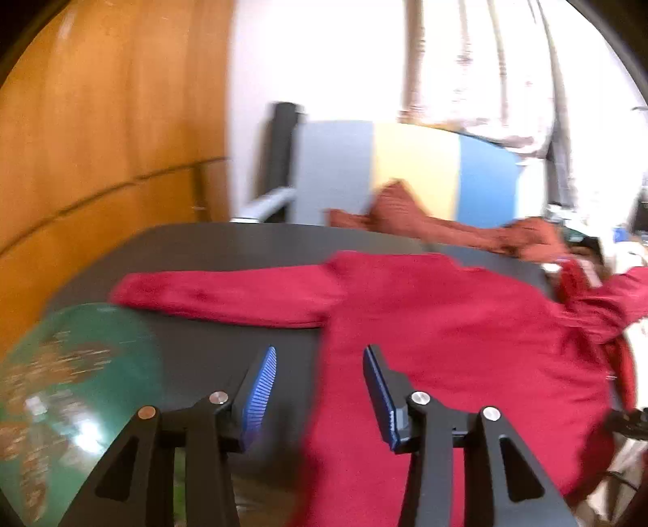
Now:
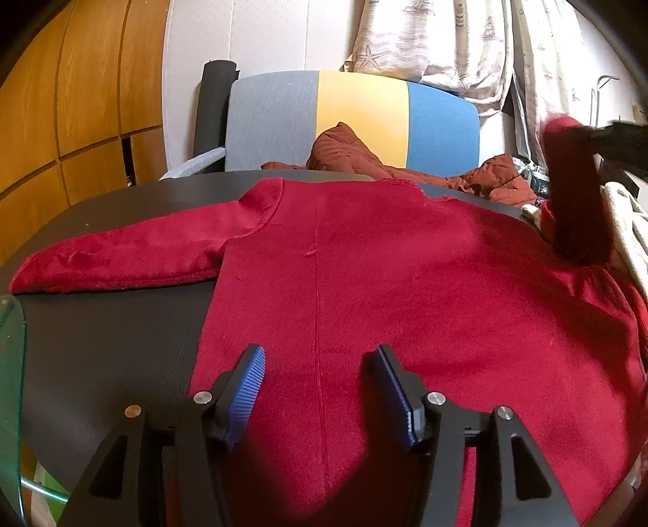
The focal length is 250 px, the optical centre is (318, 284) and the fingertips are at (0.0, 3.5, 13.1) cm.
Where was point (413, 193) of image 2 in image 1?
[451, 265]
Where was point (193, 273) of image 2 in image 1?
[298, 323]
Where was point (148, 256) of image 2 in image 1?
[259, 304]
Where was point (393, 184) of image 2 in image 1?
[437, 256]
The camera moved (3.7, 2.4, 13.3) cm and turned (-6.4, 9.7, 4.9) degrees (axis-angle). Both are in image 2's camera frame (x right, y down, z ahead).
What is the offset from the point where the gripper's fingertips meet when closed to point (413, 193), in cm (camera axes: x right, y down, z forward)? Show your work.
Same point in image 1: (451, 265)
Lens distortion: too large to triangulate
Estimated depth ≈ 28.7 cm
Right of the camera ≈ 12.1 cm
Down from the camera ≈ -11.7 cm
From the fingertips = (right, down, depth) - fingertips = (12.1, -11.7, 28.7) - (0.0, 3.5, 13.1) = (12.1, -15.2, 15.6) cm
Between the fingers? no
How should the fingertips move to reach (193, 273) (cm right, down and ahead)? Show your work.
Same point in image 1: (298, 323)
Lens distortion: too large to triangulate
Estimated depth ≈ 18.1 cm
Right of the camera ≈ -10.0 cm
Down from the camera ≈ -0.9 cm
From the fingertips = (right, down, depth) - fingertips = (-10.0, -0.9, 18.1) - (0.0, 3.5, 13.1) = (-10.0, -4.4, 5.0) cm
Between the fingers? no
